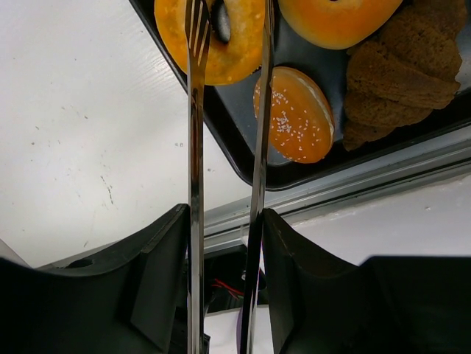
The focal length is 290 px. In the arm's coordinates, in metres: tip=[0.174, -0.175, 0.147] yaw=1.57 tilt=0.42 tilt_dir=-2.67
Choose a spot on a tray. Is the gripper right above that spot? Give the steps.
Tray: at (229, 116)
Where the gripper would land: (260, 126)
Error right in the picture: about -0.028 m
Error up in the picture: about 0.008 m
Picture right, in the arm's axes = (cos(yaw), sin(yaw)) = (cos(1.57), sin(1.57)) = (0.001, 1.000)
Picture up, in the arm's axes = (-sin(yaw), cos(yaw)) = (-1.000, 0.001)
Move = error right * picture right + error up * picture up = -0.028 * (0.001, 1.000) + 0.008 * (-1.000, 0.001) = (-0.008, -0.028) m
Goal = tip + move = (0.174, -0.175) + (-0.008, -0.028) = (0.166, -0.203) m
Distance to move = sqrt((-0.008)^2 + (-0.028)^2) = 0.029 m
Lined up (within 0.02 m)? 0.029 >= 0.02, so no
